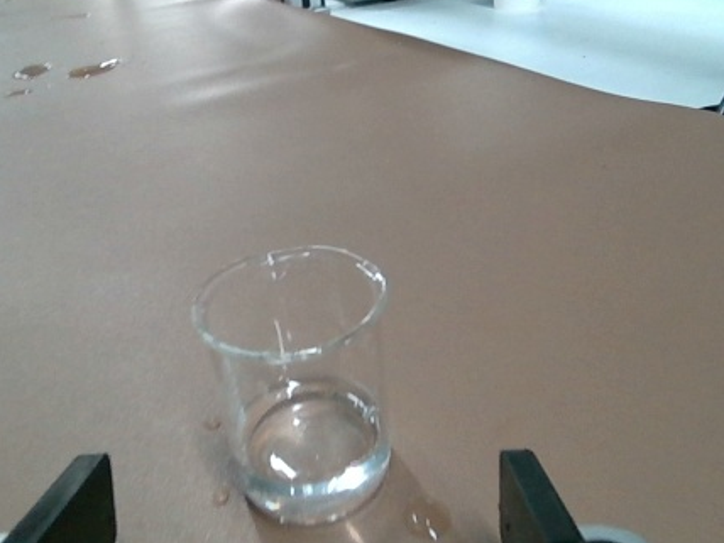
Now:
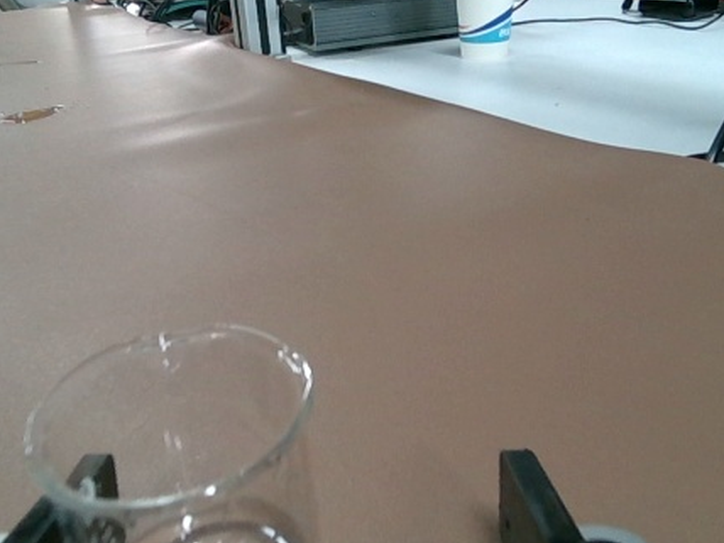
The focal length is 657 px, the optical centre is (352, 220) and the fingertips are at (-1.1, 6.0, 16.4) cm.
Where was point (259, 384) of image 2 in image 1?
[343, 289]
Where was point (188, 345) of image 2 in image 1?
[289, 261]
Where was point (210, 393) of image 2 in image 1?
[305, 296]
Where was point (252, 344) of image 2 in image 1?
[338, 259]
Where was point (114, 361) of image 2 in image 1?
[235, 273]
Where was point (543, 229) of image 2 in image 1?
[564, 176]
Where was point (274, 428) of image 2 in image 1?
[355, 320]
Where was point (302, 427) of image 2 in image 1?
[378, 317]
